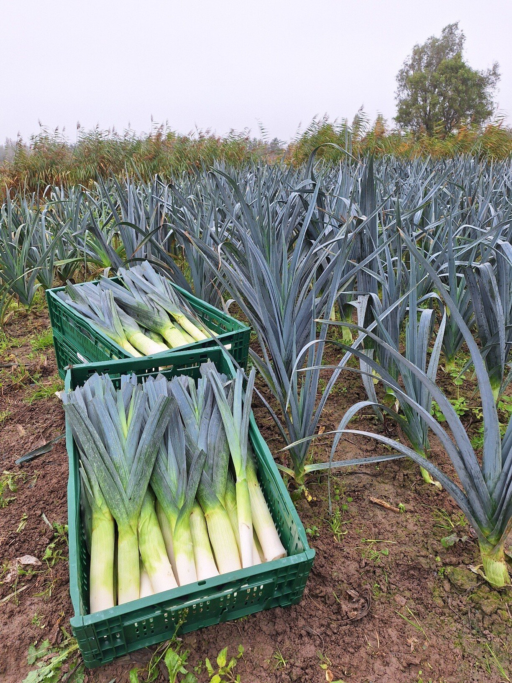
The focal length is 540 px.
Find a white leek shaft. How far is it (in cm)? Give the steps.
Position in the image: (102, 561)
Edges: (101, 609), (105, 505)
Apparent size = √((105 − 101)² + (609 − 505)²) = 104 px
Real size ≈ 18.6 cm
Depth = focal length × real size / apparent size = 540 × 18.6 / 104 = 96.6 cm
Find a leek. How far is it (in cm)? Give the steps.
Position in the image: (119, 459)
Edges: (107, 377), (134, 598)
Apparent size = √((134 − 107)² + (598 − 377)²) = 223 px
Real size ≈ 43.4 cm
Depth = focal length × real size / apparent size = 540 × 43.4 / 223 = 105.1 cm
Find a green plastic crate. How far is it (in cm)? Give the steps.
Position in the image: (194, 595)
Edges: (169, 636), (199, 350)
Apparent size = √((199 − 169)² + (636 − 350)²) = 288 px
Real size ≈ 50.5 cm
Depth = focal length × real size / apparent size = 540 × 50.5 / 288 = 94.7 cm
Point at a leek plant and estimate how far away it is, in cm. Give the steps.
Position in the image: (285, 299)
Edges: (271, 206), (304, 479)
Apparent size = √((304 − 271)² + (479 − 206)²) = 275 px
Real size ≈ 72.2 cm
Depth = focal length × real size / apparent size = 540 × 72.2 / 275 = 141.8 cm
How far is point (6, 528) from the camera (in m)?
1.254
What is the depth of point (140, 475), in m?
1.050
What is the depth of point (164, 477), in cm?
106.6
